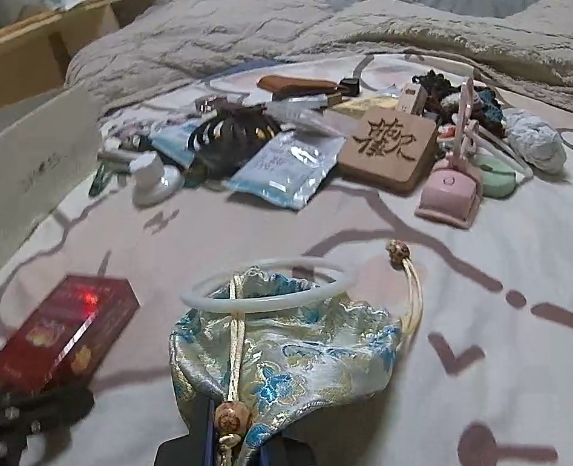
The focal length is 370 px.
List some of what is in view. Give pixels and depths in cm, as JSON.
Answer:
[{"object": "brocade pouch", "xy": [291, 353], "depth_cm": 11.4}]

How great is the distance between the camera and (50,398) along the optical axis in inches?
5.20

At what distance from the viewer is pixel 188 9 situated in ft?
2.534

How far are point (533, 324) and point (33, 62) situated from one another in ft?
4.607

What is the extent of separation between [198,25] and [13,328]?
2.475 ft

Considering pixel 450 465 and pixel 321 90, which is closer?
pixel 450 465

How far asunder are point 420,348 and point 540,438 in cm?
6.8

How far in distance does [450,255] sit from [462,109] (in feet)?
0.380

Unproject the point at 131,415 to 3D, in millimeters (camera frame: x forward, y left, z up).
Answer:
(140, 68, -79)

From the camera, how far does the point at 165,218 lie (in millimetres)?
297

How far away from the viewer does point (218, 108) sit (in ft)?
1.056

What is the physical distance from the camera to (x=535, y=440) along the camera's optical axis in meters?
0.105

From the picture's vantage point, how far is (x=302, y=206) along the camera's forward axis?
27.0 centimetres

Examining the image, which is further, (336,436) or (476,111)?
(476,111)

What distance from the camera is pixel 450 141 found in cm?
28.6

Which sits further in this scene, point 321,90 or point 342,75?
point 342,75

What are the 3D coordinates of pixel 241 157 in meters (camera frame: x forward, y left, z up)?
(0.316, 0.037, 0.066)

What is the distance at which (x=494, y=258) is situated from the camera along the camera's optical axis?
0.644 feet
